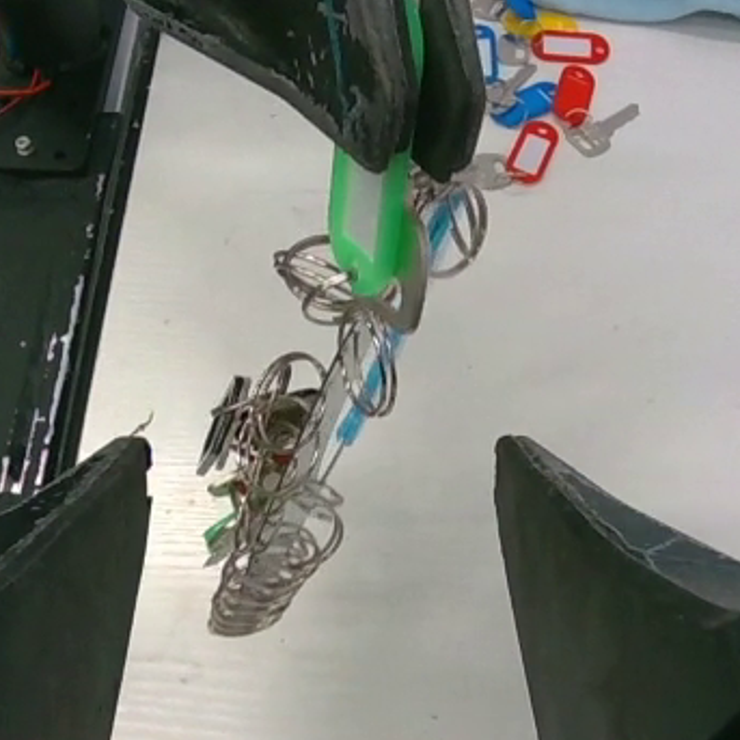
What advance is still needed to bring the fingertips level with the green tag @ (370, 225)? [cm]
1.8 cm along the approach axis.
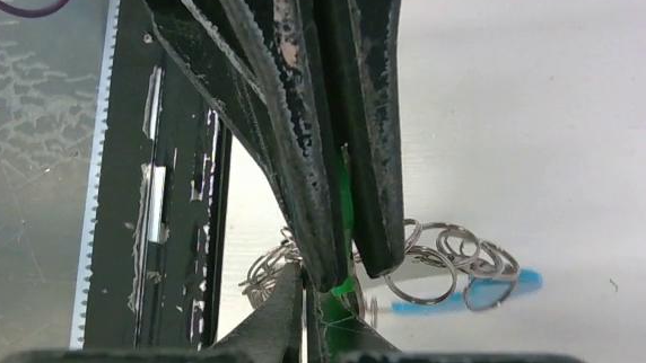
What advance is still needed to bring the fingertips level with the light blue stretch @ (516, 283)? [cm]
9.2 cm along the approach axis.
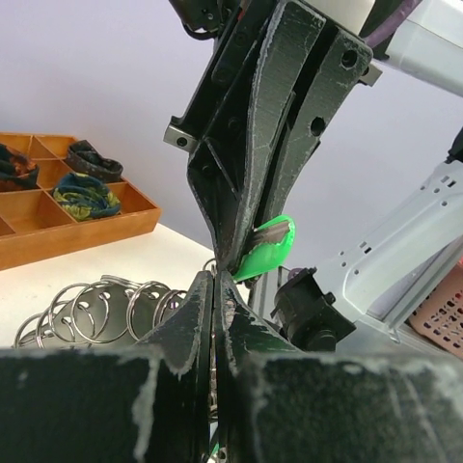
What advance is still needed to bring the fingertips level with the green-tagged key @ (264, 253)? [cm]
0.5 cm along the approach axis.
